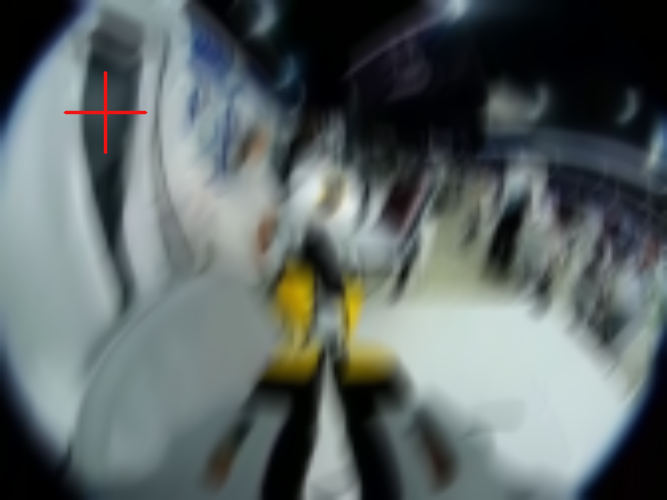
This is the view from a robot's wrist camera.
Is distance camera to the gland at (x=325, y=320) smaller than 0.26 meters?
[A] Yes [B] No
A
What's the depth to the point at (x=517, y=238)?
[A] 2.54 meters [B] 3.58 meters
A
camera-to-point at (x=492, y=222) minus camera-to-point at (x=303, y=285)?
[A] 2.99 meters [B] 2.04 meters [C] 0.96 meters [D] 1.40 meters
A
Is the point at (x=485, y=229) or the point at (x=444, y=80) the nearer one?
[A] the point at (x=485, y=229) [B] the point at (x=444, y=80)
B
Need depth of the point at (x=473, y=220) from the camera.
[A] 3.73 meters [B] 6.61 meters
A
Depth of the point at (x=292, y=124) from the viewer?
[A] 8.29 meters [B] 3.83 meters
B
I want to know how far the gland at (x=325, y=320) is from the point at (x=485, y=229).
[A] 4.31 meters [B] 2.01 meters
A
